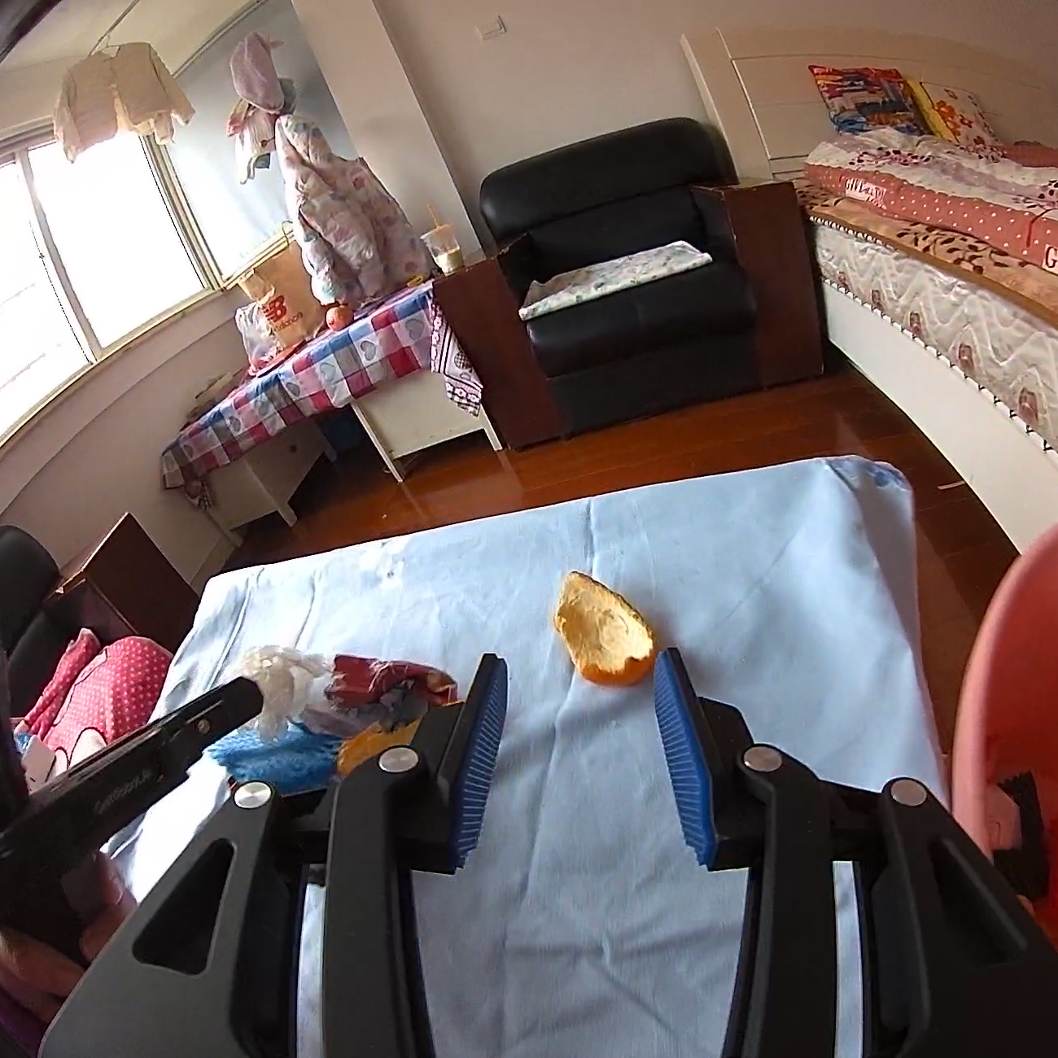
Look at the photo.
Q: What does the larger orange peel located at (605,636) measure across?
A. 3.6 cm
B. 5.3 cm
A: A.
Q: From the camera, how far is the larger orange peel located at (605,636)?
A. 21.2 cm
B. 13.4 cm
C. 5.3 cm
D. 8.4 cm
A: A.
